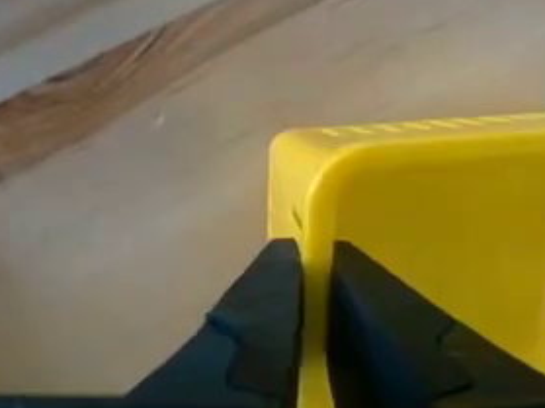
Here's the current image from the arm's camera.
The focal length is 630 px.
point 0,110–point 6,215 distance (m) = 0.024
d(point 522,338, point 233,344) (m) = 0.149
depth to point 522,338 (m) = 0.193
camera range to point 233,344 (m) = 0.069
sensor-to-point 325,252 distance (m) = 0.096
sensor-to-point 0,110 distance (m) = 0.130
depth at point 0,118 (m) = 0.130
